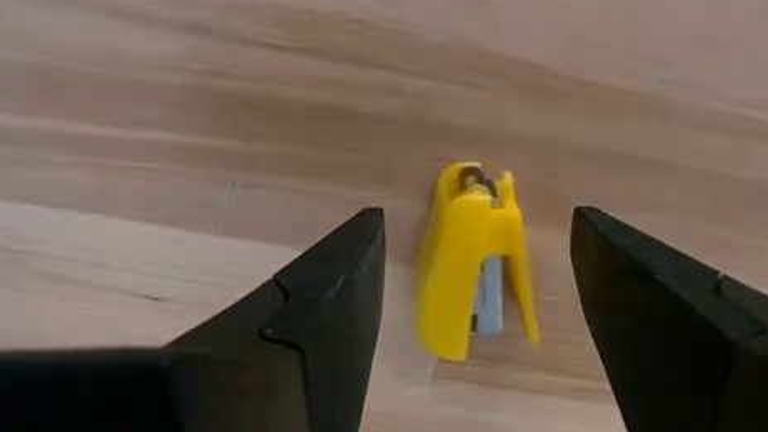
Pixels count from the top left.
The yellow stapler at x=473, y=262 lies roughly 0.8 cm from the fingertips.
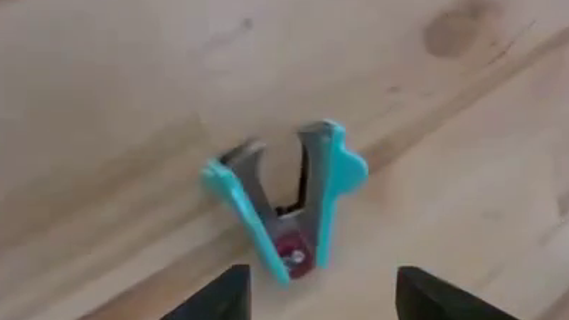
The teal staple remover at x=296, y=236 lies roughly 6.3 cm from the fingertips.
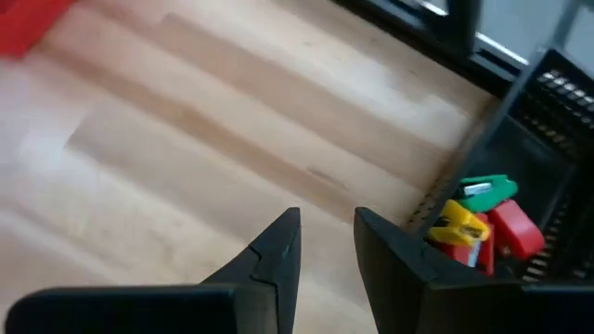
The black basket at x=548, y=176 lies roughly 21.3 cm from the fingertips.
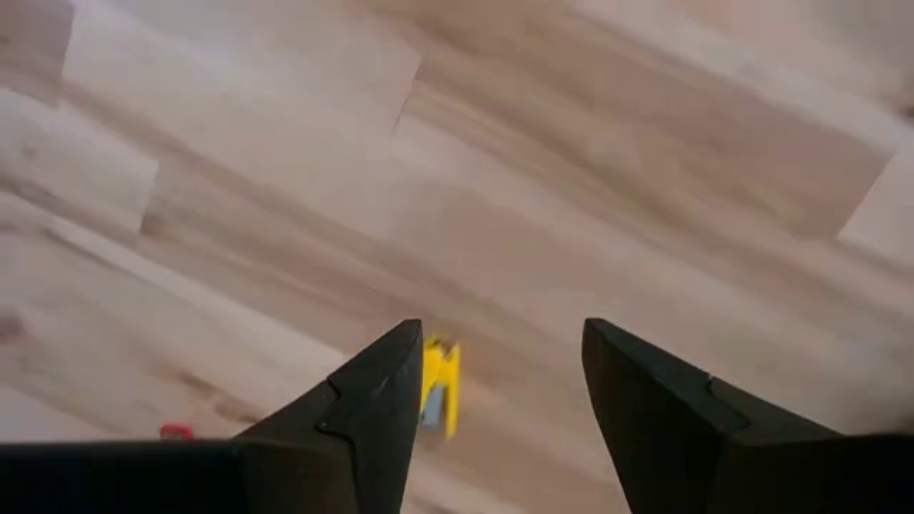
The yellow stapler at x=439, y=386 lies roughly 8.5 cm from the fingertips.
